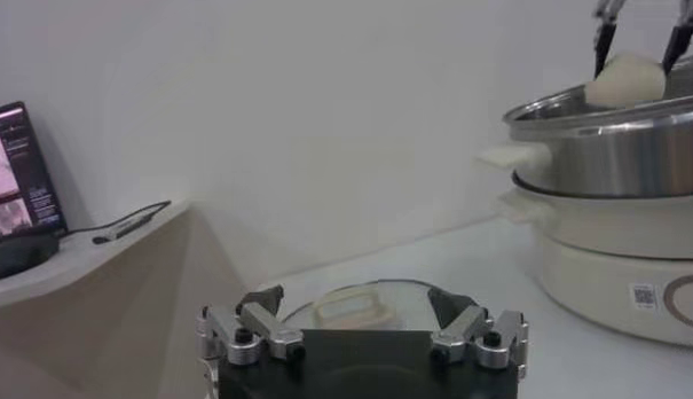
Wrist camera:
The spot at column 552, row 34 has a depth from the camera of 671 millimeters.
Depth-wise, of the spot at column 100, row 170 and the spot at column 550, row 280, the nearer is the spot at column 550, row 280.
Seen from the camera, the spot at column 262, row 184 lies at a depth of 725 millimeters.
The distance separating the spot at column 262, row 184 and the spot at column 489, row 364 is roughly 631 millimeters.
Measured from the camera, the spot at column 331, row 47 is 670 millimeters away.
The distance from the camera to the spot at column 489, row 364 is 138 millimeters.
